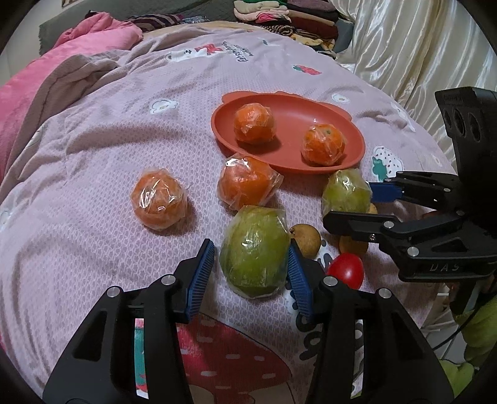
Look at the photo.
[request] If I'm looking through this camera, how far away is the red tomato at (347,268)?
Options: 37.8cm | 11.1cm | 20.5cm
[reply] 11.1cm
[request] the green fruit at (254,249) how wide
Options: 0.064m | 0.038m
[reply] 0.038m
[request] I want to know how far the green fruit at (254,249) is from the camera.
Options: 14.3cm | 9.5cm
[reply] 9.5cm
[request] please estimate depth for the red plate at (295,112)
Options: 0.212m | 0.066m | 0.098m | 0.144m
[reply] 0.212m
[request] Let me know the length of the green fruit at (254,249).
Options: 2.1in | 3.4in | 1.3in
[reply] 2.1in
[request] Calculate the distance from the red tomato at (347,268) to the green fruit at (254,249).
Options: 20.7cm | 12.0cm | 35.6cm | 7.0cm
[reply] 7.0cm
